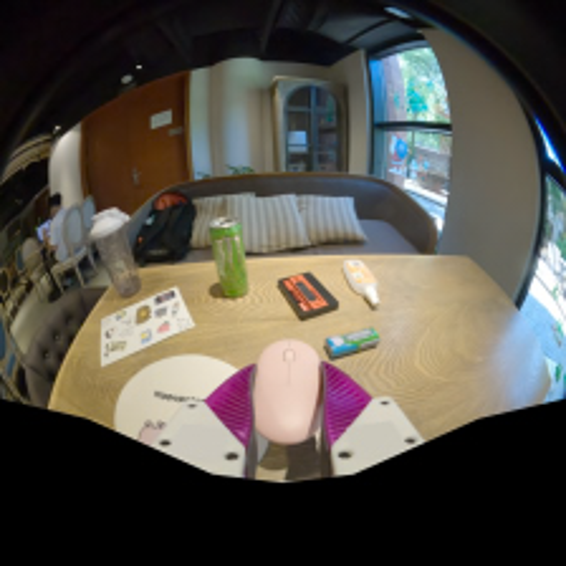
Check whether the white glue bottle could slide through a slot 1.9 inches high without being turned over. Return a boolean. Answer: True
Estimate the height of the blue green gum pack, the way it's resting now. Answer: 1 inch
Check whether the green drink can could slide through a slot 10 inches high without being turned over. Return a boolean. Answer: True
